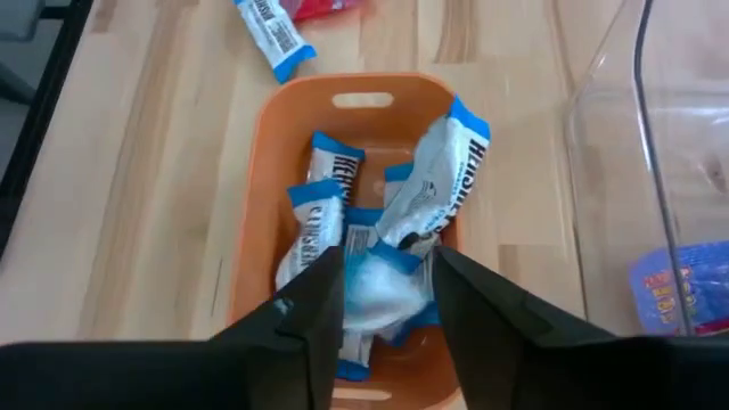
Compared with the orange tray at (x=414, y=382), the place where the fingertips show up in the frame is higher.
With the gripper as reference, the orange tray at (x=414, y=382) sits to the right.
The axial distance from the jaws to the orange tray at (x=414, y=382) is 3 cm.
